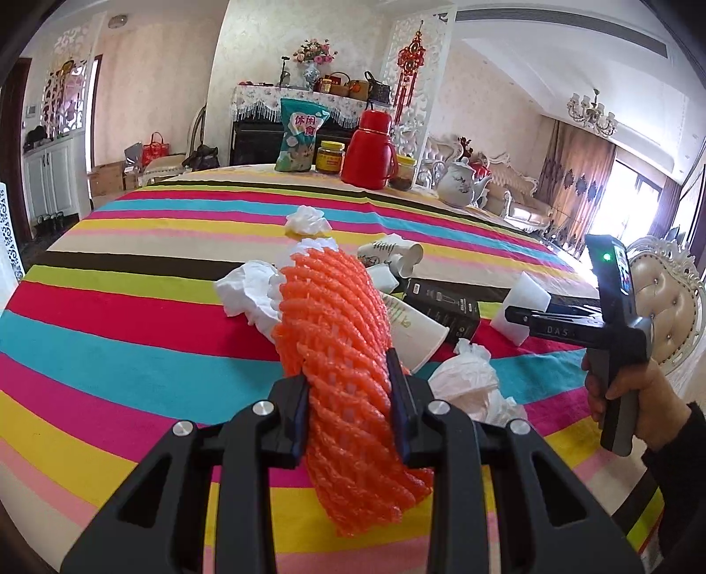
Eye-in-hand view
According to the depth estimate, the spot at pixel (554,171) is 3.72 metres from the camera.
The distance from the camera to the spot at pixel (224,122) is 1.95 metres.
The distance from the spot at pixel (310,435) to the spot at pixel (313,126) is 0.83 metres.
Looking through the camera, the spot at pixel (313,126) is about 0.70 metres away.
